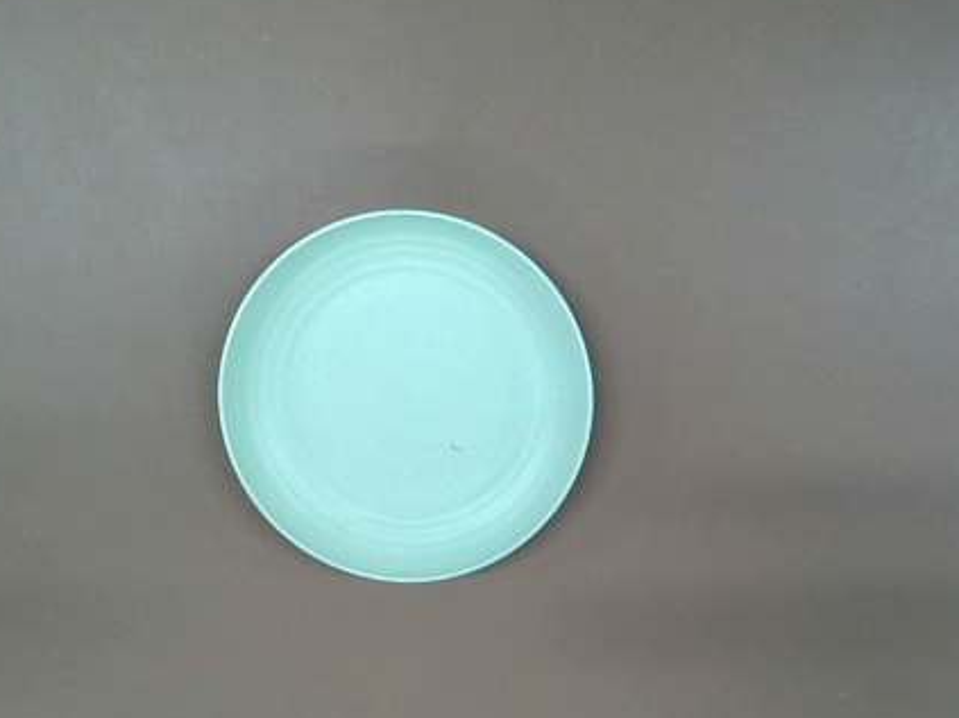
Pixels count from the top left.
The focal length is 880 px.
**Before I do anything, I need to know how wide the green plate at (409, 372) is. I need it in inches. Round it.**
9

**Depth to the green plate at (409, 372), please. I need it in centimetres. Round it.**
55

